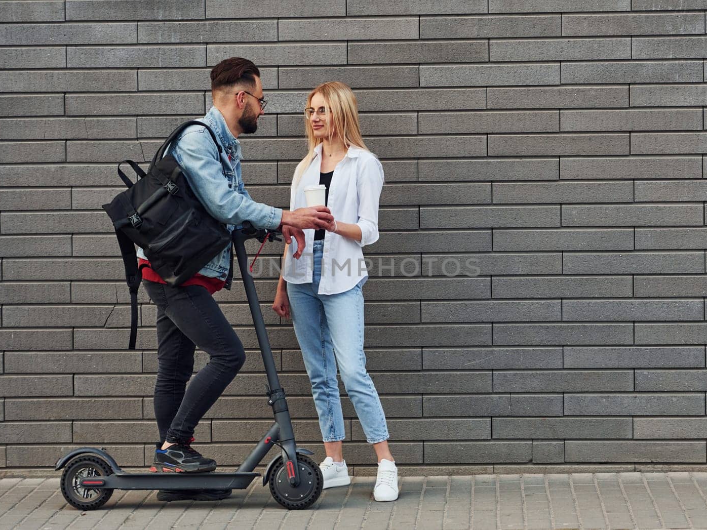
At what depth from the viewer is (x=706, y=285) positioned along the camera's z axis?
5.08 metres

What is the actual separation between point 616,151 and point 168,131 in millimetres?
2468

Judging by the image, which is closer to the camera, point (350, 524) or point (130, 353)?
point (350, 524)

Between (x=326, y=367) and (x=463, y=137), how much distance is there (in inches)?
57.6

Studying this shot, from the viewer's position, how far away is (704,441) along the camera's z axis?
5105 millimetres

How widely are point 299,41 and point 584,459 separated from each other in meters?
2.79

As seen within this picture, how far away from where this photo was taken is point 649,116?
5072mm

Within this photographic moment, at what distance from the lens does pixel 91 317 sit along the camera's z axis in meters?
5.30

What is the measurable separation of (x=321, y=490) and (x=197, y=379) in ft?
2.68

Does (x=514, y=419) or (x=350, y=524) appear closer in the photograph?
(x=350, y=524)

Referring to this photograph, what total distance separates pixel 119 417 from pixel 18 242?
114 cm

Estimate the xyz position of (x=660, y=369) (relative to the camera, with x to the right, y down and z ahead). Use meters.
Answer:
(1.68, 0.57, 5.11)

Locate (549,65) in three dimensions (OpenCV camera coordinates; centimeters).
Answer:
(107, -109, 510)

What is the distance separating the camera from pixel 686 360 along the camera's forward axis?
5098 mm

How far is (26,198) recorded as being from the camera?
17.4ft

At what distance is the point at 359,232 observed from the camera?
464cm

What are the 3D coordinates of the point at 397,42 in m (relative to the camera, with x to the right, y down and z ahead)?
(0.24, -1.23, 5.15)

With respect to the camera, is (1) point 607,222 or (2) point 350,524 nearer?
(2) point 350,524

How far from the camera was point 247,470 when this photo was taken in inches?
179

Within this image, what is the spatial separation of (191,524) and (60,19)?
2.86 metres

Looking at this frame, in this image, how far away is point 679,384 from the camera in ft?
16.7
